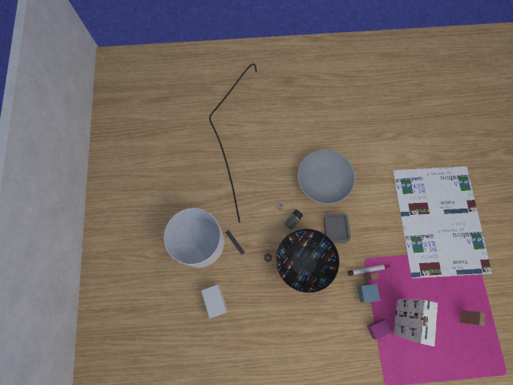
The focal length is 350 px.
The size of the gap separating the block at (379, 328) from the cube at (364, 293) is 5 centimetres.
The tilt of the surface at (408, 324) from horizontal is 90 degrees.
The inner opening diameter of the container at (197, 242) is 13 centimetres.
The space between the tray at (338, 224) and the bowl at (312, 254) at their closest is 3 centimetres.
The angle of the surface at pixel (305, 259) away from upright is 90 degrees.
